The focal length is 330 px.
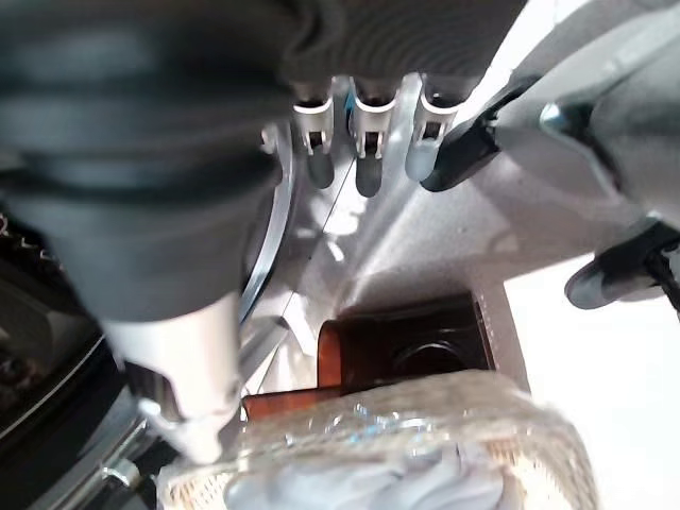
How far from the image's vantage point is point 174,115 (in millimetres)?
47

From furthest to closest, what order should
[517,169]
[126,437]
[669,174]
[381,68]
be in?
1. [517,169]
2. [126,437]
3. [669,174]
4. [381,68]

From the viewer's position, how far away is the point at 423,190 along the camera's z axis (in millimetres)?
550

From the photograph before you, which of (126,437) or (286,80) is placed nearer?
(286,80)

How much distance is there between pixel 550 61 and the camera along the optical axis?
18.95 inches

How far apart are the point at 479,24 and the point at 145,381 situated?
0.11 meters

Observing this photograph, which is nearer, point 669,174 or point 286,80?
point 286,80

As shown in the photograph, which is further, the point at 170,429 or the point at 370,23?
the point at 170,429

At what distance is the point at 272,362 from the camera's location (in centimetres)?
72.9

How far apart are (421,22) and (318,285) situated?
59.0cm

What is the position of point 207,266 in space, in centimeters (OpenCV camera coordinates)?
(-2.3, -0.1, 6.7)

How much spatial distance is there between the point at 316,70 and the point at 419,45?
21mm

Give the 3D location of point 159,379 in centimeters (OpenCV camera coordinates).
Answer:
(-4.1, 2.7, 8.4)

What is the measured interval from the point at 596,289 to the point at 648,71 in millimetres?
420

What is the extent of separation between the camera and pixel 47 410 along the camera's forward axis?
263mm

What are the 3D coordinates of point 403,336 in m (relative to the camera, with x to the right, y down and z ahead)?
(0.139, 0.114, 0.590)

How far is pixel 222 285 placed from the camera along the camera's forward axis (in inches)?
2.99

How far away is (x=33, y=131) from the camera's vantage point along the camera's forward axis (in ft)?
0.15

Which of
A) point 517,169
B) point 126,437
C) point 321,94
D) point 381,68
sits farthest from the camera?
point 517,169

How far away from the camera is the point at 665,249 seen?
412 millimetres

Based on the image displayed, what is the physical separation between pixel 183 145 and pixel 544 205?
1.966 ft

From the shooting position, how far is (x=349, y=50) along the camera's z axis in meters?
0.07

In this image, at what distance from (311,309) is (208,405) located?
1.875ft
